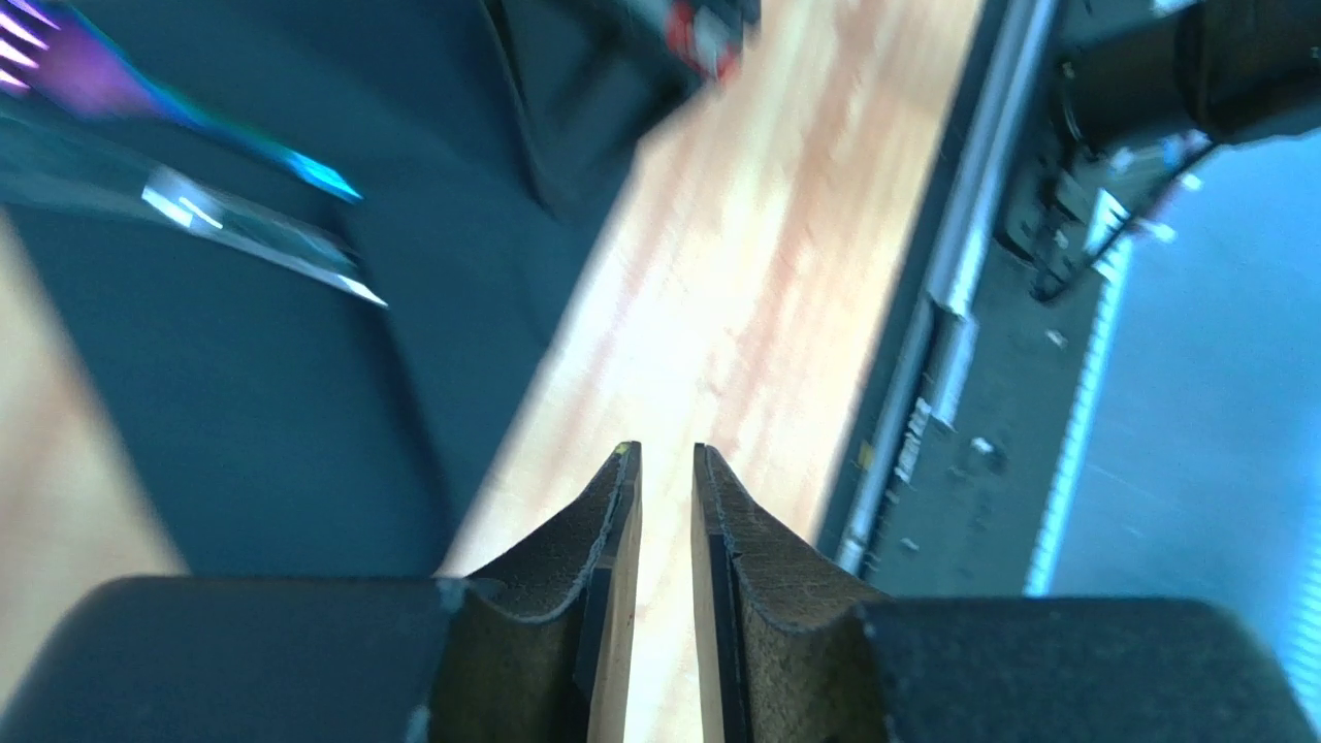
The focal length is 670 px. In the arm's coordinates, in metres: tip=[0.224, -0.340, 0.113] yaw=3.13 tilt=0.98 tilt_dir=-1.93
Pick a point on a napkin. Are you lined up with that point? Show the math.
Napkin: at (233, 387)
Spot straight below the gripper: (540, 434)
Offset right in the picture ≈ -0.095 m
Offset up in the picture ≈ 0.016 m
Picture right, in the arm's axes = (cos(yaw), sin(yaw)) = (cos(3.13), sin(3.13)) = (-1.000, 0.012)
Picture up, in the arm's axes = (-sin(yaw), cos(yaw)) = (-0.012, -1.000)
Move = offset right * picture right + offset up * picture up = -0.095 * (-1.000, 0.012) + 0.016 * (-0.012, -1.000) = (0.095, -0.017) m
Goal = tip + move = (0.224, -0.340) + (0.095, -0.017) = (0.319, -0.357) m
Distance to move = sqrt(0.095^2 + (-0.017)^2) = 0.097 m
Lined up (within 0.02 m)? 0.097 >= 0.02, so no
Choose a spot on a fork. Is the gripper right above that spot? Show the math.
Fork: at (82, 69)
Spot straight below the gripper: (540, 434)
Offset right in the picture ≈ -0.130 m
Offset up in the picture ≈ 0.101 m
Picture right, in the arm's axes = (cos(yaw), sin(yaw)) = (cos(3.13), sin(3.13)) = (-1.000, 0.012)
Picture up, in the arm's axes = (-sin(yaw), cos(yaw)) = (-0.012, -1.000)
Move = offset right * picture right + offset up * picture up = -0.130 * (-1.000, 0.012) + 0.101 * (-0.012, -1.000) = (0.129, -0.103) m
Goal = tip + move = (0.224, -0.340) + (0.129, -0.103) = (0.353, -0.443) m
Distance to move = sqrt(0.129^2 + (-0.103)^2) = 0.165 m
Lined up (within 0.02 m)? 0.165 >= 0.02, so no
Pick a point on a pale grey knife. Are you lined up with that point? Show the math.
Pale grey knife: at (233, 221)
Spot straight below the gripper: (540, 434)
Offset right in the picture ≈ -0.096 m
Offset up in the picture ≈ 0.065 m
Picture right, in the arm's axes = (cos(yaw), sin(yaw)) = (cos(3.13), sin(3.13)) = (-1.000, 0.012)
Picture up, in the arm's axes = (-sin(yaw), cos(yaw)) = (-0.012, -1.000)
Move = offset right * picture right + offset up * picture up = -0.096 * (-1.000, 0.012) + 0.065 * (-0.012, -1.000) = (0.095, -0.066) m
Goal = tip + move = (0.224, -0.340) + (0.095, -0.066) = (0.319, -0.406) m
Distance to move = sqrt(0.095^2 + (-0.066)^2) = 0.116 m
Lined up (within 0.02 m)? 0.116 >= 0.02, so no
